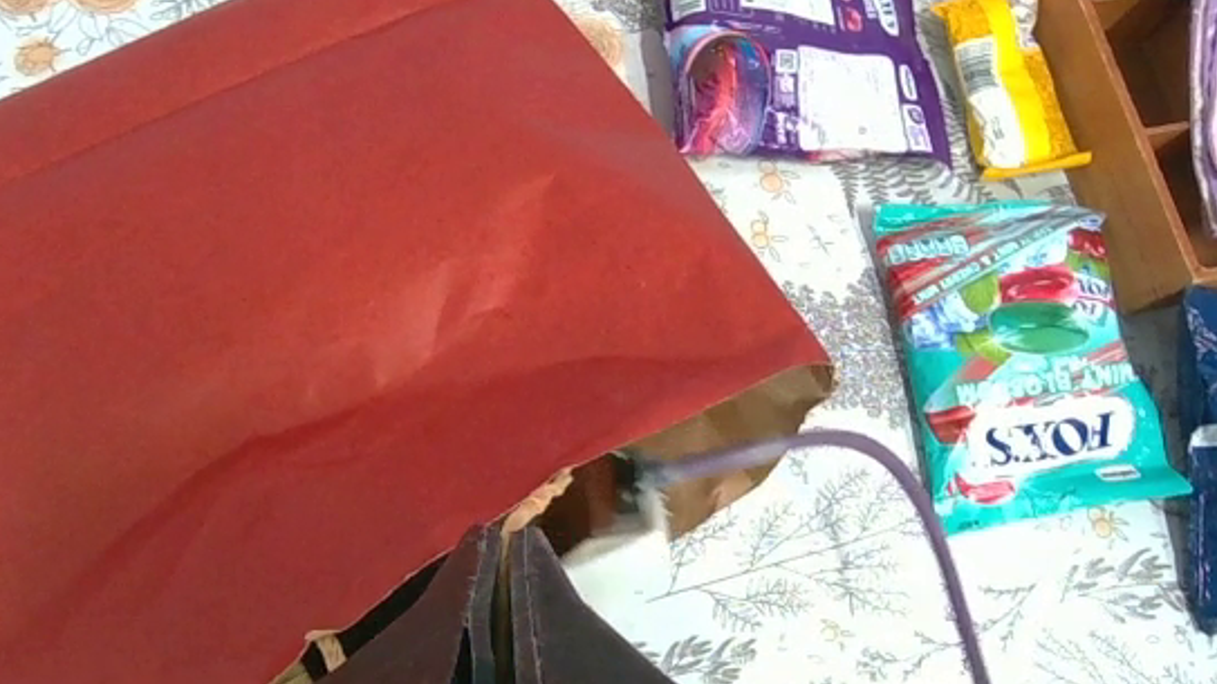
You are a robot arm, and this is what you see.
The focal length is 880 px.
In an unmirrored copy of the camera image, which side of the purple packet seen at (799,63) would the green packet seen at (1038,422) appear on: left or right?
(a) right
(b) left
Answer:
a
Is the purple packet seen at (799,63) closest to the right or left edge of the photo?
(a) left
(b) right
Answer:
b
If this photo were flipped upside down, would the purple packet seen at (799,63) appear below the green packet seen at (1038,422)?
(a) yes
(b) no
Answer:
a
